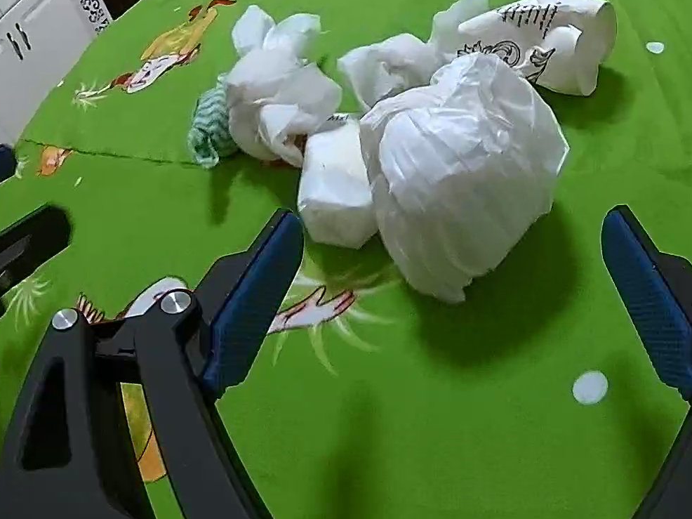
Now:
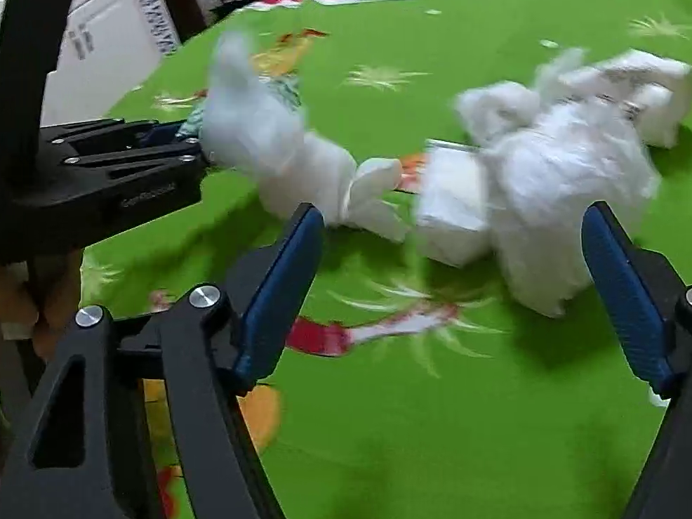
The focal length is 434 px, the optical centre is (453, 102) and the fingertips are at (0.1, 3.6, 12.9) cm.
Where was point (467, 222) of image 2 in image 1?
[357, 199]
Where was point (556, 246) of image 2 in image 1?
[438, 229]
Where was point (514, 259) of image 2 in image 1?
[395, 244]
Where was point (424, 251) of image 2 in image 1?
[314, 236]
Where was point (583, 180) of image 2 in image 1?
[469, 155]
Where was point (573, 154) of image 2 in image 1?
[459, 124]
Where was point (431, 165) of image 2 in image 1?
[313, 139]
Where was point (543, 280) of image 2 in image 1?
[431, 265]
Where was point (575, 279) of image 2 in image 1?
[464, 262]
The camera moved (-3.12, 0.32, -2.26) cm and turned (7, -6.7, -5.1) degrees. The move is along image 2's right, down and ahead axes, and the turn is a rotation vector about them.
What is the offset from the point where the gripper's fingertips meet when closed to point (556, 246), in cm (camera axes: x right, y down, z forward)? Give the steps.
Same point in image 1: (438, 229)
Lens distortion: too large to triangulate
Estimated depth ≈ 14.3 cm
Right of the camera ≈ 3.6 cm
Down from the camera ≈ 5.1 cm
Offset = (right, down, depth) - fingertips = (3.6, 5.1, 14.3) - (0.1, 3.6, 12.9) = (3.5, 1.5, 1.4) cm
Between the fingers? maybe
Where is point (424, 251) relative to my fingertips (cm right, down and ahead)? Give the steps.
Same point in image 1: (314, 236)
Lens distortion: too large to triangulate
Estimated depth ≈ 18.9 cm
Right of the camera ≈ -1.3 cm
Down from the camera ≈ 6.8 cm
Offset = (right, down, depth) - fingertips = (-1.3, 6.8, 18.9) - (0.1, 3.6, 12.9) = (-1.4, 3.2, 6.0) cm
Between the fingers? no
